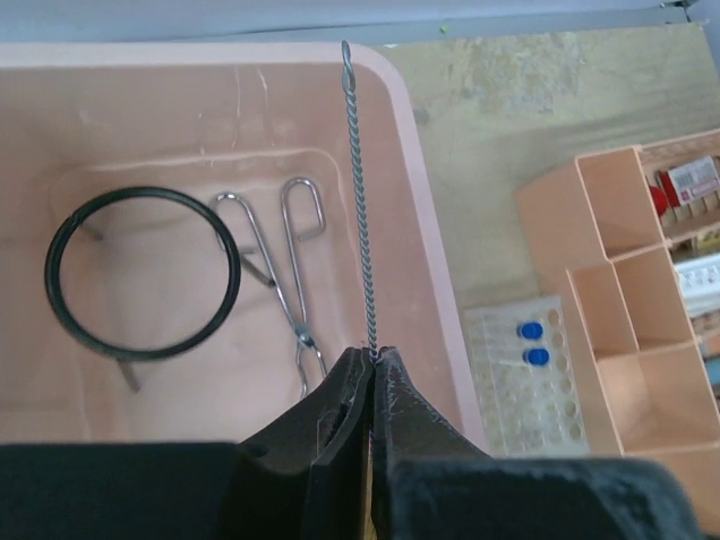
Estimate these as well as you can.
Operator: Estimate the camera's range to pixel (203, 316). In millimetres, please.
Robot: Approx. 351 mm.
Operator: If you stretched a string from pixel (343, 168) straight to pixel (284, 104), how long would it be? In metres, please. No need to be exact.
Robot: Approx. 0.07 m.
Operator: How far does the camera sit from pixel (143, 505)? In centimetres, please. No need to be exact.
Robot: Approx. 3 cm.
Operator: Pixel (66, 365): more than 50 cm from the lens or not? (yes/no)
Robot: No.
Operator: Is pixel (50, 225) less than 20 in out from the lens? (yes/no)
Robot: Yes.
